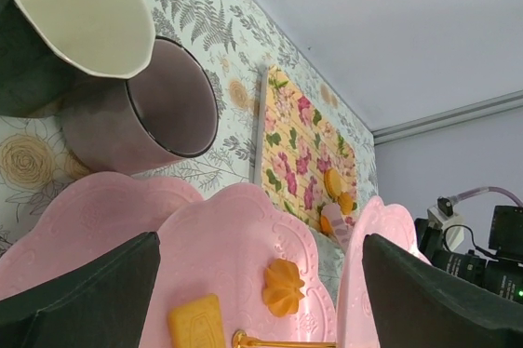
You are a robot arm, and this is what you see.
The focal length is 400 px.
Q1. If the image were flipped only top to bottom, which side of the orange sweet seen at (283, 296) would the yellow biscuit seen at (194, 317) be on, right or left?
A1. left

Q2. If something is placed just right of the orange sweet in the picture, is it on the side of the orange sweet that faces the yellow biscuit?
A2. no

